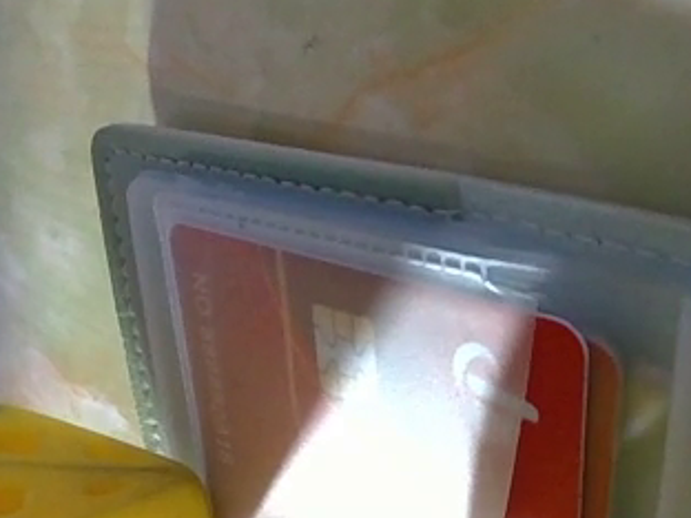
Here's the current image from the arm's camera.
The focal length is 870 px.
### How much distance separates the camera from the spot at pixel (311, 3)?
Approximately 0.093 m

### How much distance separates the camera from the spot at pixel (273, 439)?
Approximately 0.107 m

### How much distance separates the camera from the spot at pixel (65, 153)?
Approximately 0.140 m

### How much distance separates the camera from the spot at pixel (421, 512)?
Approximately 0.094 m

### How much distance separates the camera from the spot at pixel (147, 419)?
Approximately 0.133 m

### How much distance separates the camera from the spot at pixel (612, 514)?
Approximately 0.079 m

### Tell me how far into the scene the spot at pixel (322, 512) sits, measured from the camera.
Approximately 0.105 m

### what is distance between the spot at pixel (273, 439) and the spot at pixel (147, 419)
Approximately 0.033 m

